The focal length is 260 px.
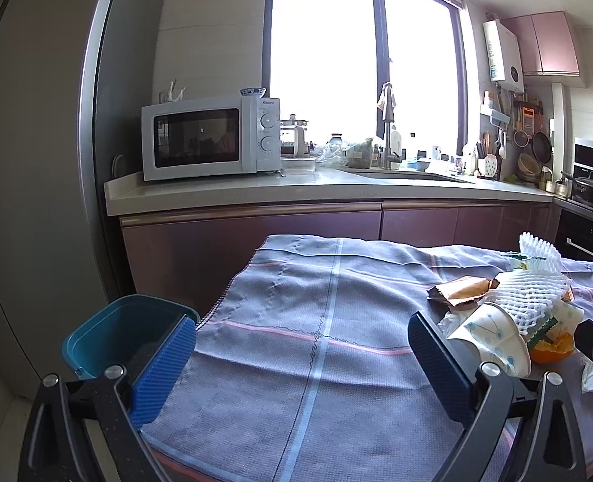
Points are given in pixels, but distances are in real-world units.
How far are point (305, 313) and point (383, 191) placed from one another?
53.5cm

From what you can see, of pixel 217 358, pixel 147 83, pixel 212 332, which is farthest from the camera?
pixel 147 83

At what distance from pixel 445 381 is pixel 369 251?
14.57 inches

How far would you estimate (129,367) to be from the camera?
0.07m

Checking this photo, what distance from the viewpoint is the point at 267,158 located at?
81.2 cm

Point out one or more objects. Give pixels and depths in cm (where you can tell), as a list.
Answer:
- microwave [208,137]: 73.4 cm
- teal bin [123,337]: 37.5 cm
- tall fridge [19,178]
- kitchen counter [256,191]: 62.9 cm

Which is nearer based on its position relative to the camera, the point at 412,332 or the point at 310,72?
the point at 412,332

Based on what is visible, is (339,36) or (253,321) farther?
(339,36)

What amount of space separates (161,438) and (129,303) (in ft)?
1.07

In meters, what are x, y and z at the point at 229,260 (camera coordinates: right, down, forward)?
(-0.172, 0.049, 0.669)

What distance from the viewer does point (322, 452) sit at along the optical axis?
0.443 feet

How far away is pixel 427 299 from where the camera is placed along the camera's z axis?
30.8 centimetres

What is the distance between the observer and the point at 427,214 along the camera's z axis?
779mm

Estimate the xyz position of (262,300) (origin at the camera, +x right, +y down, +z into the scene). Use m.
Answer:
(-0.041, 0.071, 0.310)

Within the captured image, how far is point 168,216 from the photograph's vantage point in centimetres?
59.3

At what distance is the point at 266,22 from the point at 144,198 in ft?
3.69

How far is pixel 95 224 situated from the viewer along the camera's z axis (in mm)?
501

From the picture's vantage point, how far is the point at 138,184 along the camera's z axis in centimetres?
73.7
